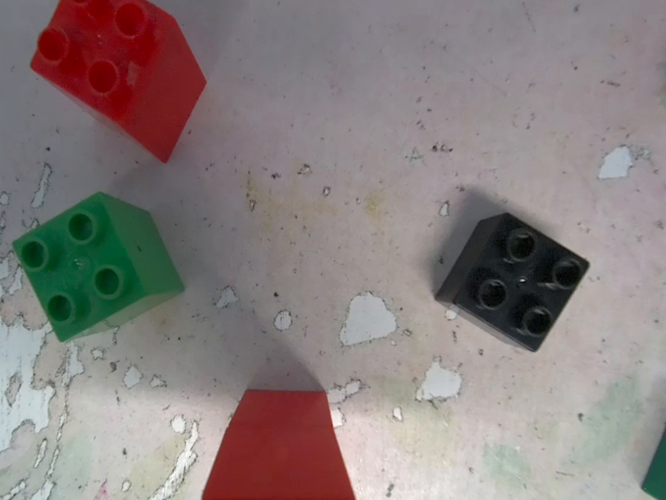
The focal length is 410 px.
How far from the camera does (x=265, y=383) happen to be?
150mm

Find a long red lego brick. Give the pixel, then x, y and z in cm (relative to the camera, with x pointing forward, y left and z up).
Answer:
(275, 473), at (8.8, 1.3, -4.8)

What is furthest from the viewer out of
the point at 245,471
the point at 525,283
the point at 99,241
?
the point at 525,283

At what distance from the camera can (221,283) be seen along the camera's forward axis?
0.492 ft

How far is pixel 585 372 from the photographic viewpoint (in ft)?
0.519

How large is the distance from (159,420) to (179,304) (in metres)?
0.043

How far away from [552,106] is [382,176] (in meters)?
0.062

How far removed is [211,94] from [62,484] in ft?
0.505

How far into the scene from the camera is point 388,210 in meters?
0.155

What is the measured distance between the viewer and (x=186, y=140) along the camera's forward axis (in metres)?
0.151

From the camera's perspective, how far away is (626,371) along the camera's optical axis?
15.9 cm

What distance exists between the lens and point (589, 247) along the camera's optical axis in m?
0.159

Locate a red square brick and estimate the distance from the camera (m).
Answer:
(114,55), 0.114 m

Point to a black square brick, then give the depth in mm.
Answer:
[514, 280], 137 mm

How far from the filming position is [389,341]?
0.504ft

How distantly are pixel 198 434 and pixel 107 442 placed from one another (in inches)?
1.46

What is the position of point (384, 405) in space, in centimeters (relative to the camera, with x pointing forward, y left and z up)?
(15.3, -1.9, -5.5)

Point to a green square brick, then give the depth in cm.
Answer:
(94, 263), 11.1 cm

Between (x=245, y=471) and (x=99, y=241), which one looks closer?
(x=245, y=471)

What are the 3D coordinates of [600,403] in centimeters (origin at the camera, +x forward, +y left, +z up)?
(15.8, -9.7, -5.3)

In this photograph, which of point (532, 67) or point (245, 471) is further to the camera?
point (532, 67)
